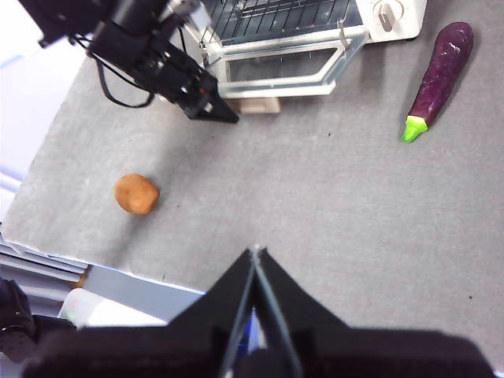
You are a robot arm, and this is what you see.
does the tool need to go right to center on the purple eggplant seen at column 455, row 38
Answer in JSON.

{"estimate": true}

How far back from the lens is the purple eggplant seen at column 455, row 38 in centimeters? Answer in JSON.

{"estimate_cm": 43.4}

